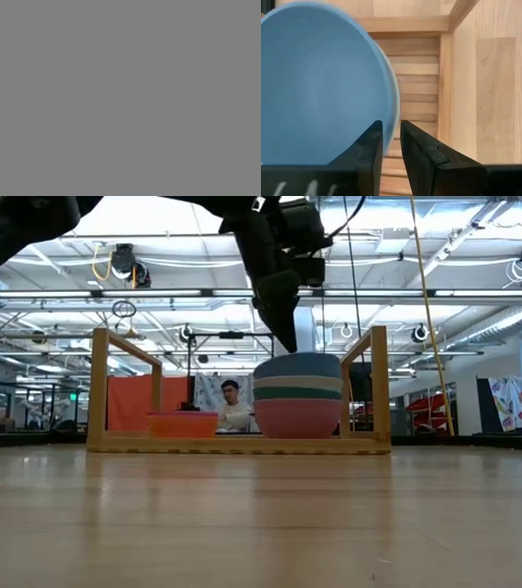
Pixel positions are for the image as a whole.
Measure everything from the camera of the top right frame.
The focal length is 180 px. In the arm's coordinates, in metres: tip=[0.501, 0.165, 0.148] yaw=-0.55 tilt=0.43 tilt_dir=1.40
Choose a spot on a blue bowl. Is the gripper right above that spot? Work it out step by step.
Blue bowl: pixel (311, 87)
Going straight down, the gripper lands at: (395, 127)
Error right in the image ≈ -0.092 m
Error up in the image ≈ 0.035 m
Image right, in the arm's axes = (cos(yaw), sin(yaw)) = (cos(-0.55), sin(-0.55)) = (0.853, -0.523)
Image up, in the arm's axes = (-sin(yaw), cos(yaw)) = (0.523, 0.853)
Move = error right × image right + error up × image up = -0.092 × (0.853, -0.523) + 0.035 × (0.523, 0.853) = (-0.060, 0.078) m
Goal = tip + move = (0.501, 0.165) + (-0.060, 0.078) = (0.441, 0.243) m
Distance to move = √((-0.060)² + 0.078²) = 0.098 m
Lined up (within 0.02 m)? 0.098 ≥ 0.02, so no
